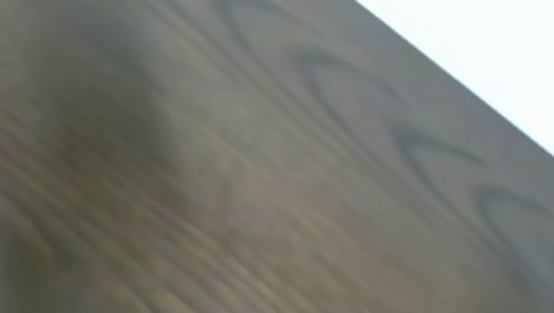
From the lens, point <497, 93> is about 627 millimeters away.
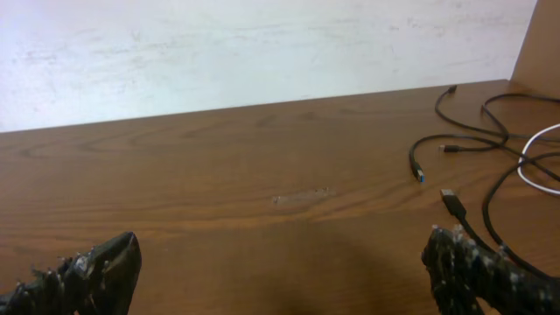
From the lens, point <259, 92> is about 597 millimeters away.
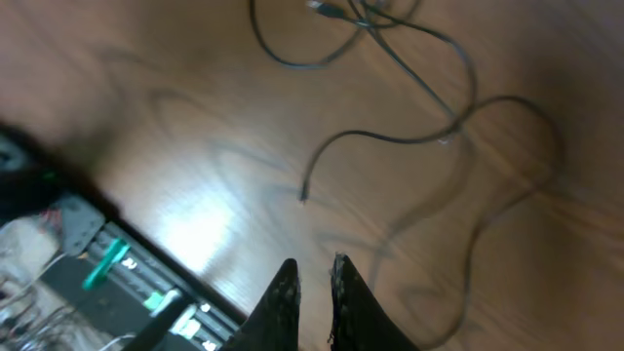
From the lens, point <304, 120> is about 437 millimeters away.
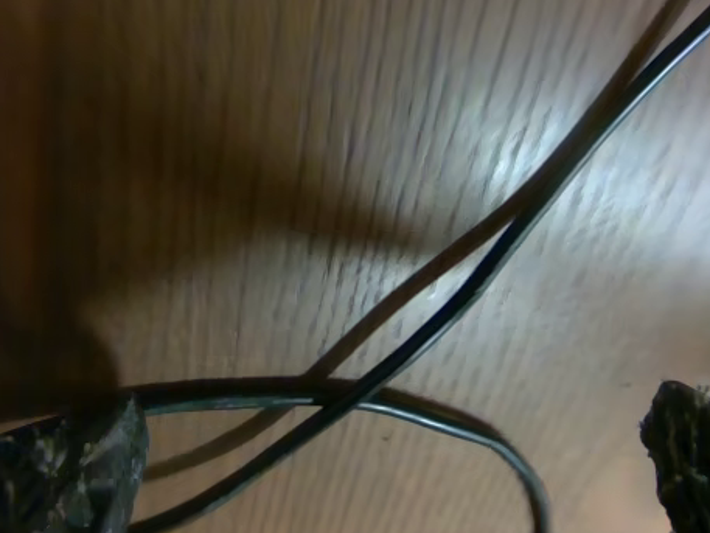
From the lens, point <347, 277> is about 118 millimeters away.
